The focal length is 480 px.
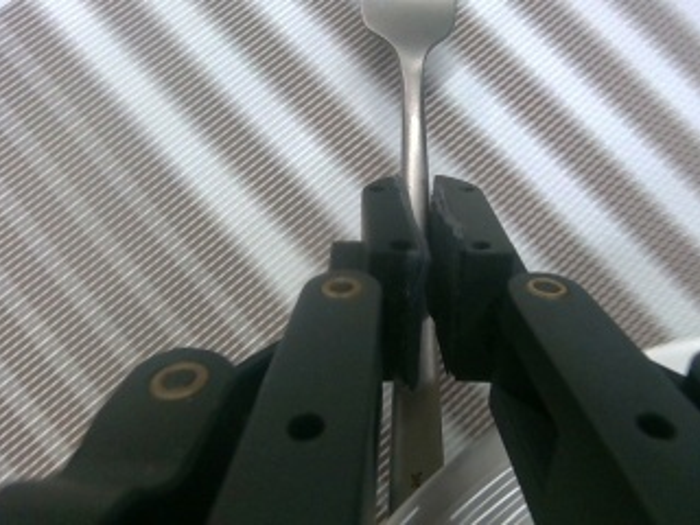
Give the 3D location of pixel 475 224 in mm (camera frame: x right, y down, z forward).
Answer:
(24, -7, 88)

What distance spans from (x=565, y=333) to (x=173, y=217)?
100mm

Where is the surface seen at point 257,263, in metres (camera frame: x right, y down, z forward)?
(-0.023, 0.000, 0.124)

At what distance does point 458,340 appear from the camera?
8.4 cm

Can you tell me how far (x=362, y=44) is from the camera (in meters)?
0.133

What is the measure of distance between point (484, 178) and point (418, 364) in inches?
2.26

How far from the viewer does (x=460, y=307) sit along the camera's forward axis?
0.082 m

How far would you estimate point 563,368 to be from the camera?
5.9 cm

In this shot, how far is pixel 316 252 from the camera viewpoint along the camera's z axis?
0.123m

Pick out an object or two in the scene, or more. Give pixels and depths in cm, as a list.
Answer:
- fork (416, 132): 11.2 cm
- striped mat (141, 219): 12.7 cm

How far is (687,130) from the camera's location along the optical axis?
124mm

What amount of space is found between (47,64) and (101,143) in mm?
28

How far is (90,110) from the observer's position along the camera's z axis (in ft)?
0.436

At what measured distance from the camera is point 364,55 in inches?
5.20

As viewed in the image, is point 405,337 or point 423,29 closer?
point 405,337

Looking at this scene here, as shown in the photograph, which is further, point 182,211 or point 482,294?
point 182,211

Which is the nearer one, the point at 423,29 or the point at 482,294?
the point at 482,294

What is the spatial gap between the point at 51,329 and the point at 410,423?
9.2cm
